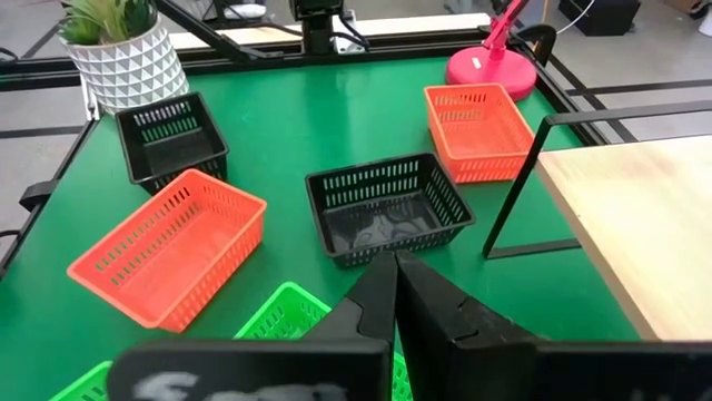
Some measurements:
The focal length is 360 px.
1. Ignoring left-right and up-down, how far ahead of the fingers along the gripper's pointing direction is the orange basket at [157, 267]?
About 22.9cm.
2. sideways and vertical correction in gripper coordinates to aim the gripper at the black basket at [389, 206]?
Right 2.6cm and down 9.7cm.
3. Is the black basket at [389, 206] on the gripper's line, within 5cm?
No.
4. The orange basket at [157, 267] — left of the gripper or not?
Yes.
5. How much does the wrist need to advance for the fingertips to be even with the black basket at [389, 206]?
About 30.3cm.
